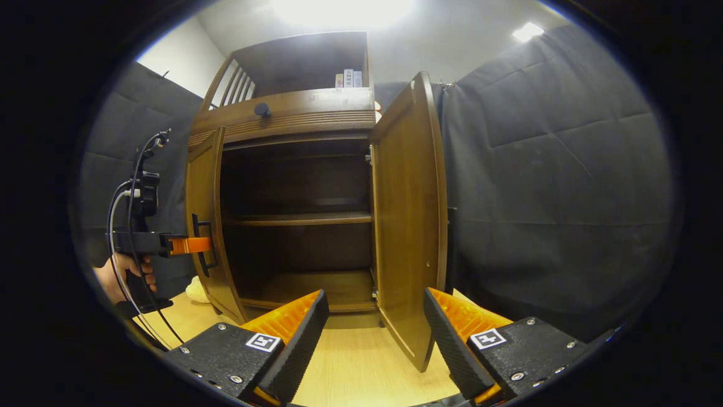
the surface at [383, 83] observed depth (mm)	1137
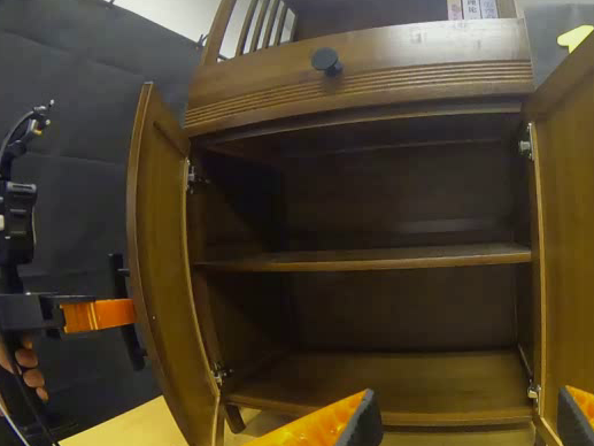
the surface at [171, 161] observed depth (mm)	559
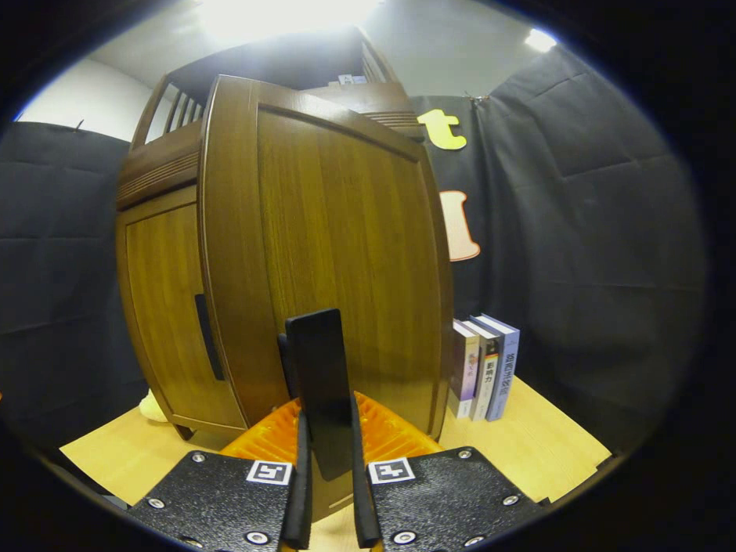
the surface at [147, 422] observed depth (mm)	350
